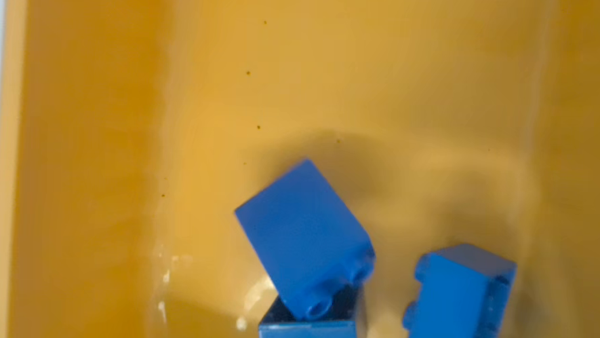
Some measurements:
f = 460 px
Question: What would you say the width of the small blue plastic brick at (309, 239) is?
[A] 5 centimeters
[B] 3 centimeters
[C] 2 centimeters
[D] 7 centimeters
Answer: [B]

